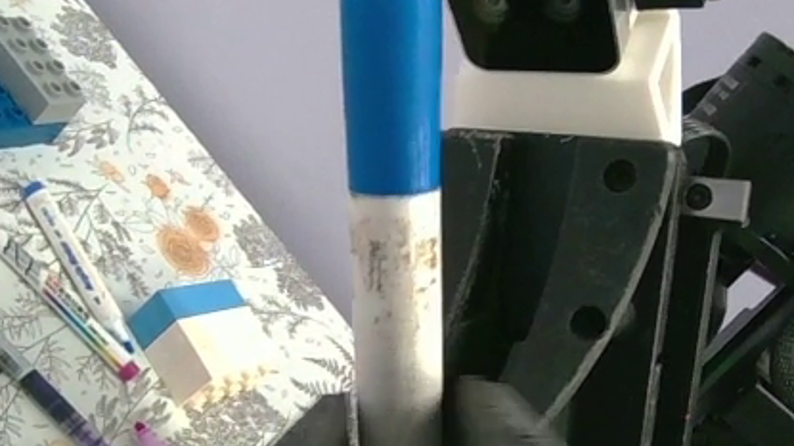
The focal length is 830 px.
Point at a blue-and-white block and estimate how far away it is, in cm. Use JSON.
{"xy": [196, 328], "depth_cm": 44.9}
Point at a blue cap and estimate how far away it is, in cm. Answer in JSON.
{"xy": [387, 12], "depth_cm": 11.6}
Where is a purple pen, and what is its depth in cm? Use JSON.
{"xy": [56, 404], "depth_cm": 38.0}
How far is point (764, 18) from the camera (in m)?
0.533
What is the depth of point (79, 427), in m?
0.384
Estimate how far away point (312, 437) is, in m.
0.116
